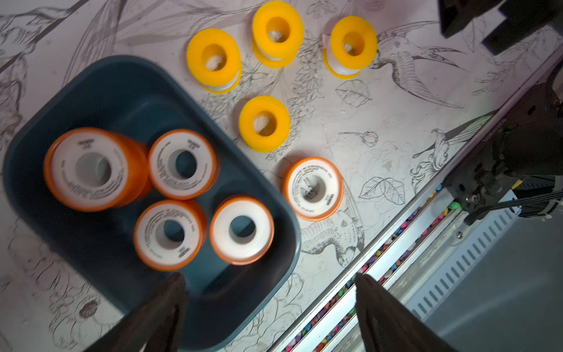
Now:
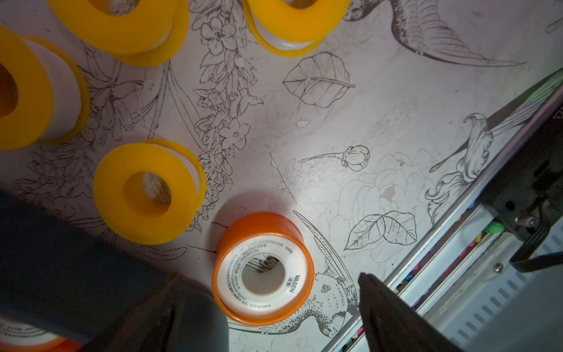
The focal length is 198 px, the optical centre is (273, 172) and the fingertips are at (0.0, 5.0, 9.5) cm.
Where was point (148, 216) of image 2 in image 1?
[260, 135]
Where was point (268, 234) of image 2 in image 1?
[321, 160]
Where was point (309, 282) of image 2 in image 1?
[338, 201]
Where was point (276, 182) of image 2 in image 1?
[324, 142]
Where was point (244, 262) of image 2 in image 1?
[303, 177]
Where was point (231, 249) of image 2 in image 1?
[300, 164]
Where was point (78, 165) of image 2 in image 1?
[223, 107]
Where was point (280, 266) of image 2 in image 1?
[323, 188]
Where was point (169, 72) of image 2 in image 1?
[281, 72]
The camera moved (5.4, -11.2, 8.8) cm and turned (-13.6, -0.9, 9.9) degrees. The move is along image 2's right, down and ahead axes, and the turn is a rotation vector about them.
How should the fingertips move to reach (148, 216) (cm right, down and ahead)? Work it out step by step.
In image 1: (260, 135)
Lens distortion: small
Without the rotation = (260, 135) rotated by (13.6, 0.9, -9.9) degrees = (251, 86)
Disparity in y = 86 - 216 = -130 px
Pixels from centre = 86 - 172 = -86 px
Depth = (focal length × move down - pixels from centre × move ahead) / disparity = (198 × (-11.2) - (-86) × 8.8) / (-130) = (-2217.6 - (-756.8)) / (-130) = -1460.8 / (-130) = 11.2 cm
Right of the camera ≈ -7.0 cm
Down from the camera ≈ 2.3 cm
Offset = (right, down, depth) - fingertips = (-7.0, 2.3, 11.2) - (0.0, 5.0, 9.5) = (-7.0, -2.7, 1.7) cm
Is that point where the fingertips would close? no
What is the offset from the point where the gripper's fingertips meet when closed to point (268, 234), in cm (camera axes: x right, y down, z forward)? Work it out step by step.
In image 1: (321, 160)
Lens distortion: small
Without the rotation = (321, 160) rotated by (13.6, 0.9, -9.9) degrees = (320, 102)
Disparity in y = 102 - 234 = -132 px
Pixels from centre = 102 - 172 = -70 px
Depth = (focal length × move down - pixels from centre × move ahead) / disparity = (198 × (-11.2) - (-70) × 8.8) / (-132) = (-2217.6 - (-616)) / (-132) = -1601.6 / (-132) = 12.1 cm
Right of the camera ≈ -0.3 cm
Down from the camera ≈ 3.5 cm
Offset = (right, down, depth) - fingertips = (-0.3, 3.5, 12.1) - (0.0, 5.0, 9.5) = (-0.3, -1.5, 2.6) cm
Is that point where the fingertips would close? no
